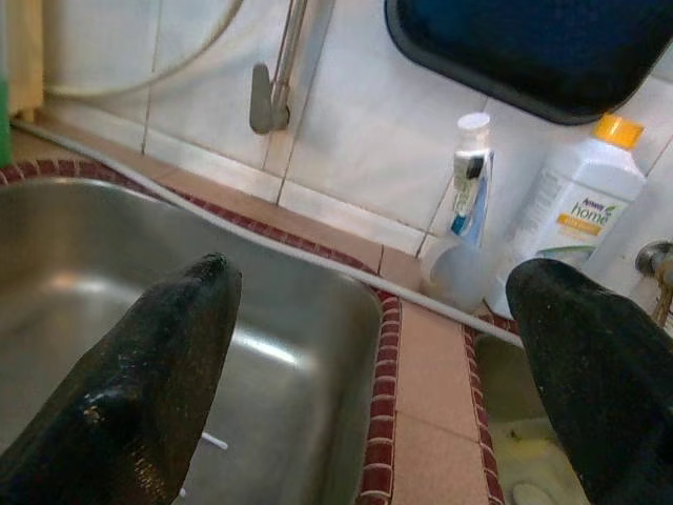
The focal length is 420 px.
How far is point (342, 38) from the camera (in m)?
0.468
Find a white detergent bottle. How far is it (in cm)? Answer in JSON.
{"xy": [590, 179], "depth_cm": 40.3}
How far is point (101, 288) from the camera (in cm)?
51.5
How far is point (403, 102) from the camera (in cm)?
48.3
